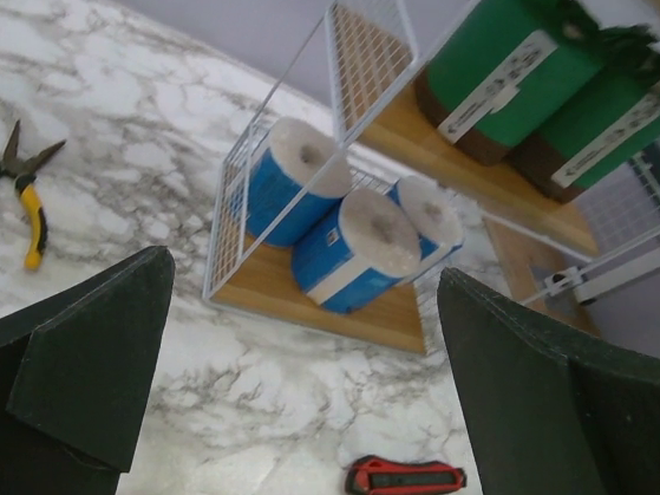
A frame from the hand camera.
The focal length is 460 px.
gripper lateral delta to the red-and-black utility knife seen at (376, 479) ... Right 2.4 inches.
forward distance from fingertips along the gripper's axis to the red-and-black utility knife seen at (376, 479) ... 0.5 inches.
